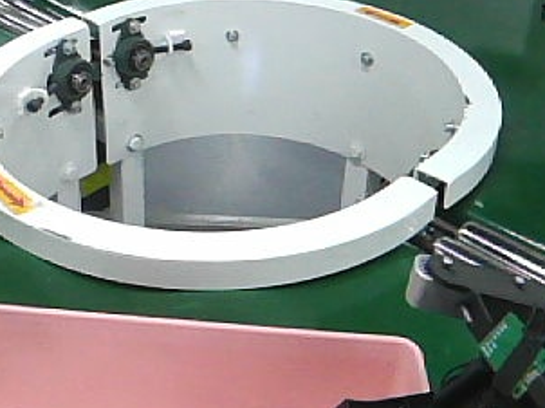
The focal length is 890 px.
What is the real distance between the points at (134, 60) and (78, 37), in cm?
8.8
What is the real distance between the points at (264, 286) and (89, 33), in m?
0.548
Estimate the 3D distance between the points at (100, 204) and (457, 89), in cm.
104.7
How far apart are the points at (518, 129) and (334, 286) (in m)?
0.377
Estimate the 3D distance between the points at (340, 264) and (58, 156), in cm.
53.4
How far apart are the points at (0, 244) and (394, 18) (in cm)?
63.0
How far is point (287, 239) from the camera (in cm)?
78.3
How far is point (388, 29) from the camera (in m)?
1.194
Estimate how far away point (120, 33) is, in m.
1.223
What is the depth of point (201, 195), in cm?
223.2
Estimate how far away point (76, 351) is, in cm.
61.7
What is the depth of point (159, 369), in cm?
61.3
